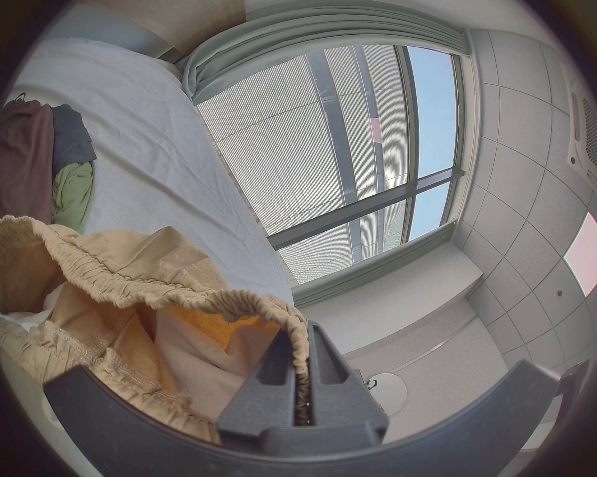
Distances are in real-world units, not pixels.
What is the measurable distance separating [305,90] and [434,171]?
176.7 cm

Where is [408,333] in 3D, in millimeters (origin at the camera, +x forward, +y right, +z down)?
(1990, 1749, 1505)

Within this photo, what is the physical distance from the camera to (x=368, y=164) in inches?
50.81

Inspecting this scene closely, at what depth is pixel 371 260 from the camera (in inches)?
74.70

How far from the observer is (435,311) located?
166.2cm

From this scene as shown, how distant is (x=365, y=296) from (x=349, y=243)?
2.785 feet

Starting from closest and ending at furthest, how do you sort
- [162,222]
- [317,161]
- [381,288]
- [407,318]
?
[162,222], [317,161], [407,318], [381,288]

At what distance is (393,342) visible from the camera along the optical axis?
200.1 cm

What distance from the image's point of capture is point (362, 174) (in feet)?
4.43

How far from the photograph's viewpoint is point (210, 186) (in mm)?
685

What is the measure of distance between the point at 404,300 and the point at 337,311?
0.91 m

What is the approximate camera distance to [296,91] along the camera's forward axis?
0.83 meters

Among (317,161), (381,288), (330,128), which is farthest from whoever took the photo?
(381,288)

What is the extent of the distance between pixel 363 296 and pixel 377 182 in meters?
1.48

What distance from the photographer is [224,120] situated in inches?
33.87

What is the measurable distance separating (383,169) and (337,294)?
1641 mm

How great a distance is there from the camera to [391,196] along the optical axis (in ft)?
4.86

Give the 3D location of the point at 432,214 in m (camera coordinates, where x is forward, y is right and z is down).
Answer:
(1.881, 1.939, -0.349)

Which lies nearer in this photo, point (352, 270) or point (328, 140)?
point (328, 140)

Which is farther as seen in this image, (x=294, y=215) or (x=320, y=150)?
(x=294, y=215)

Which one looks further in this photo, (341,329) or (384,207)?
(341,329)

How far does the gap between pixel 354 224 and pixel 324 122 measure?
3.288 feet

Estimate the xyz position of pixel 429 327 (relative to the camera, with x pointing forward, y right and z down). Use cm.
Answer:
(191.5, 212.5, 142.2)
